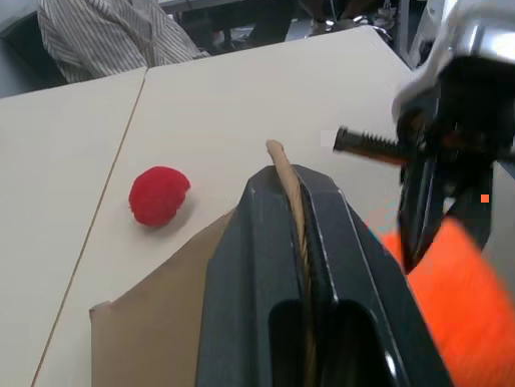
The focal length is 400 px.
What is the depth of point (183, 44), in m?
1.046
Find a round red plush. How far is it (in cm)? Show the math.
Pixel: (156, 196)
Edges: (142, 224), (170, 168)
Apparent size = √((170 - 142)² + (224 - 168)²) = 63 px
Real size ≈ 6.1 cm
Depth = focal length × real size / apparent size = 400 × 6.1 / 63 = 38.7 cm
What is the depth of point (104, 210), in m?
0.427
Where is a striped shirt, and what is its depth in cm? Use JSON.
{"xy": [105, 26], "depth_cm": 87.3}
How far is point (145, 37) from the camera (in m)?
0.956
